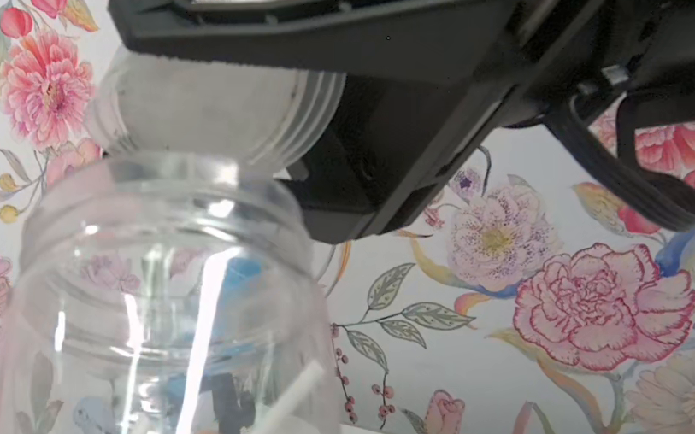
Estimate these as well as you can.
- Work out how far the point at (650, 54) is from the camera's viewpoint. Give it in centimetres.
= 19.5
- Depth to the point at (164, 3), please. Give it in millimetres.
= 119
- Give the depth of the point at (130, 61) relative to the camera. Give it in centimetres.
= 12.0
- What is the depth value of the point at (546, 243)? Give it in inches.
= 29.3
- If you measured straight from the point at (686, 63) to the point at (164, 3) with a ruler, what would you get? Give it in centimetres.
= 15.5
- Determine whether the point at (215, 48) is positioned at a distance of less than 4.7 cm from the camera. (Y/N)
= N.
